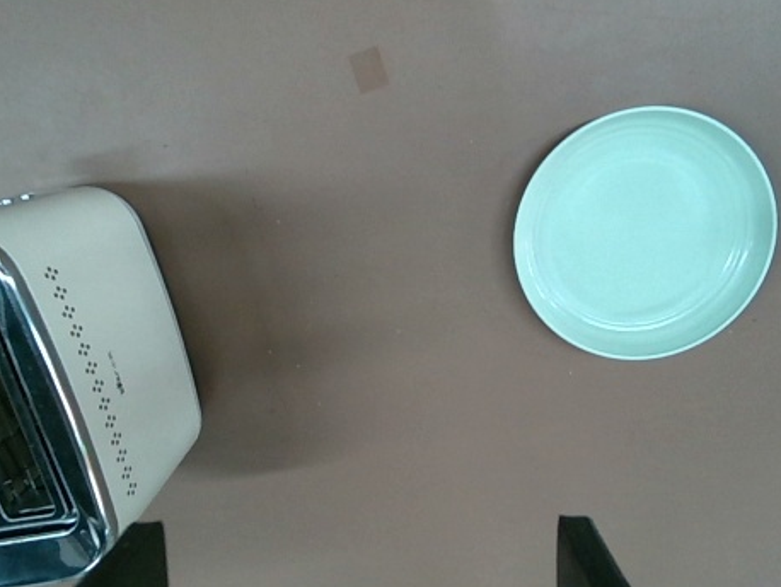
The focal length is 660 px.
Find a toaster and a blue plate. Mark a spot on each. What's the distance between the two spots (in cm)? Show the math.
Toaster: pixel (29, 297), depth ≈ 39.1 cm
Blue plate: pixel (647, 234), depth ≈ 52.4 cm
Gap in the image plane ≈ 41.8 cm
Depth gap = 52.4 - 39.1 = 13.3 cm
Distance = sqrt(gap in the image plane^2 + depth gap^2) = sqrt(41.8^2 + 13.3^2) = 43.9 cm
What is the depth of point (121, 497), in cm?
44.4
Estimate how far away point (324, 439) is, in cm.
60.3
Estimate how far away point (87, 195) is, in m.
0.503
